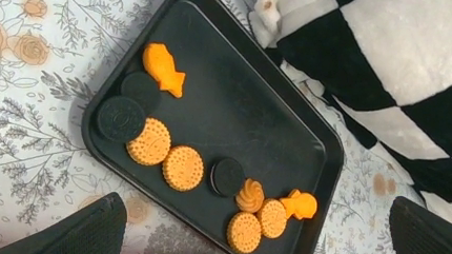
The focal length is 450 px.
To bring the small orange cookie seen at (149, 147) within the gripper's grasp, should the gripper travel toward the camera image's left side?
Yes.
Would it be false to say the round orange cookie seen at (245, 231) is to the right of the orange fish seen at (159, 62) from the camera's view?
No.
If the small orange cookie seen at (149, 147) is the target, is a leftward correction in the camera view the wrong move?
No.
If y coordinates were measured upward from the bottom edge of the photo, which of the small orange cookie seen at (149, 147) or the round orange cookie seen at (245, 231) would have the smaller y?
The round orange cookie.
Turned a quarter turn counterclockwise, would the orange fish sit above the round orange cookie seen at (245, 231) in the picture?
No.
